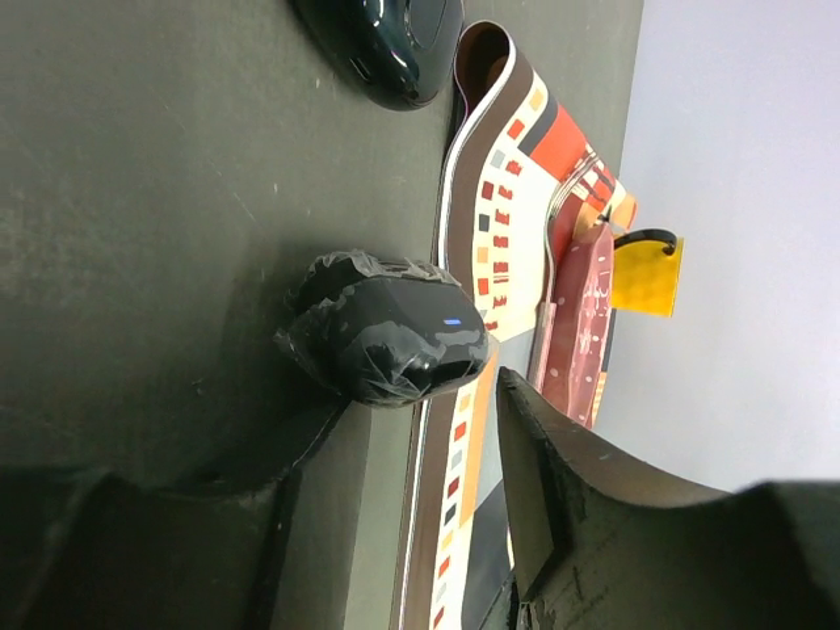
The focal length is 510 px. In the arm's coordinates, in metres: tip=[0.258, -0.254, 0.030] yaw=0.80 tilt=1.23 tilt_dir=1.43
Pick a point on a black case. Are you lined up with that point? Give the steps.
Black case: pixel (387, 341)
Spot straight below the gripper: (370, 371)
Offset right in the image ≈ -0.038 m (measured in the arm's xy plane; from this camera angle, the point appears right of the landing spot)
Offset up in the image ≈ 0.026 m
Image right, in the arm's axes = (cos(yaw), sin(yaw)) = (cos(0.80), sin(0.80)) = (0.697, 0.717)
Image up, in the arm's axes = (-sin(yaw), cos(yaw)) = (-0.717, 0.697)
Move = offset right × image right + offset up × image up = -0.038 × (0.697, 0.717) + 0.026 × (-0.717, 0.697) = (-0.045, -0.009) m
Goal = tip + move = (0.258, -0.254) + (-0.045, -0.009) = (0.213, -0.263) m
Distance to move = √((-0.045)² + (-0.009)²) = 0.046 m
Lined up (within 0.02 m)? 0.046 ≥ 0.02, so no
